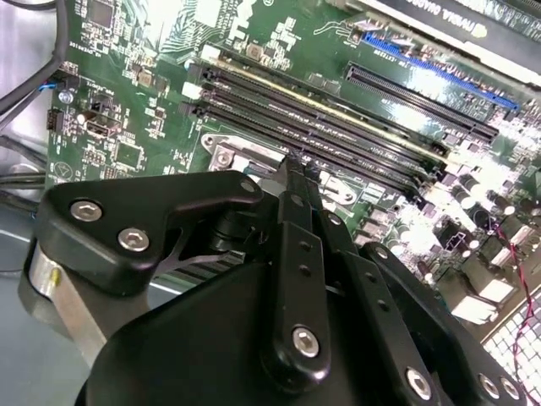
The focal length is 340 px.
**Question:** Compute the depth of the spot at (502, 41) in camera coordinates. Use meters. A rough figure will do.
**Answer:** About 0.11 meters

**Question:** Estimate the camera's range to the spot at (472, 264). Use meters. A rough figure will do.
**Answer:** About 0.22 meters

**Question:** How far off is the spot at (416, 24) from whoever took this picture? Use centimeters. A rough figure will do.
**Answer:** About 11 centimeters

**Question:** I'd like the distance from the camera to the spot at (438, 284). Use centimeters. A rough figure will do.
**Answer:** About 24 centimeters

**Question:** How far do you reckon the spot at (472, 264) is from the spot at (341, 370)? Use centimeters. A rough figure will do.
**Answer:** About 20 centimeters

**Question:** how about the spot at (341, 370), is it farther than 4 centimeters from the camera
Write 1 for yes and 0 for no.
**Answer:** 1

